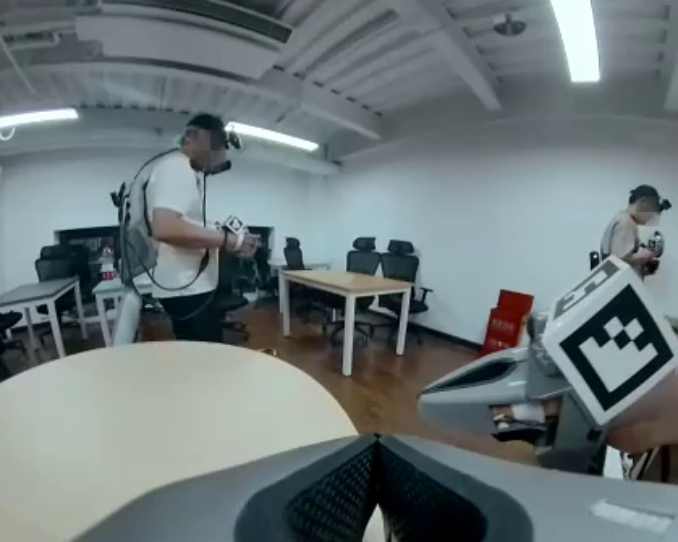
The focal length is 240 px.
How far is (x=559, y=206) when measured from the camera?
1782 mm

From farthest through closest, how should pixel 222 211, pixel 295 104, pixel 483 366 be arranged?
pixel 222 211, pixel 295 104, pixel 483 366

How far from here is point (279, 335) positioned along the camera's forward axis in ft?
9.165

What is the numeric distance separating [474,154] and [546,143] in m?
0.783

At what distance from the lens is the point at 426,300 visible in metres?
3.018

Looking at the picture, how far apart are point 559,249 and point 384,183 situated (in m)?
2.456

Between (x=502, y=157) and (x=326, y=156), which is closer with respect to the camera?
(x=502, y=157)

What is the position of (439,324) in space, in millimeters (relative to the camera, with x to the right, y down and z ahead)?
(1269, 659, 2859)

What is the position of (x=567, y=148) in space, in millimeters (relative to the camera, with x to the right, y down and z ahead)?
(2087, -1299, 1665)

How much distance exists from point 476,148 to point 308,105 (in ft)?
6.481

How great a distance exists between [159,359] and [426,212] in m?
3.054

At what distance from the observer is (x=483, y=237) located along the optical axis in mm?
2428

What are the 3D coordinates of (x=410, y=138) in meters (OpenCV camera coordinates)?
(0.898, -1.813, 3.071)

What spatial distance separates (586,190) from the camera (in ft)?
5.124

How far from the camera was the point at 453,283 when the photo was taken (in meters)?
2.713

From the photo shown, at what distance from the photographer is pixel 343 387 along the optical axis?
177.2cm

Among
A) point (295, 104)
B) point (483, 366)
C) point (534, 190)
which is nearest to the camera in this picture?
point (483, 366)

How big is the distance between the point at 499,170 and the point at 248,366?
2.871m

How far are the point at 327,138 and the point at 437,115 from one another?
2186 millimetres

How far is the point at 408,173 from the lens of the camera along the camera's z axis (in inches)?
124.95

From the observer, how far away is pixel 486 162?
2.348m

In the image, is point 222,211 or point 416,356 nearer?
point 416,356
